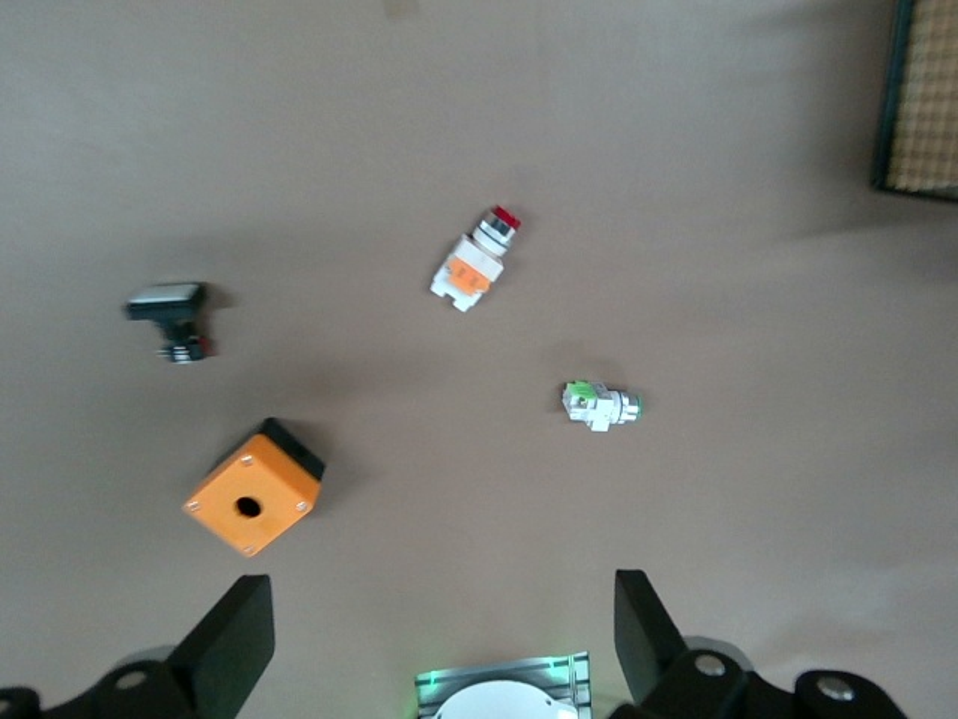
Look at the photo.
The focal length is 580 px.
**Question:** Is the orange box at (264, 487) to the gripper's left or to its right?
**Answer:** Left

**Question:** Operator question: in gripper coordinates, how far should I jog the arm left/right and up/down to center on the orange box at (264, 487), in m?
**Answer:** Left by 0.164 m and down by 0.060 m

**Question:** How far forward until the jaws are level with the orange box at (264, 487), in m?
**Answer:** ~0.289 m

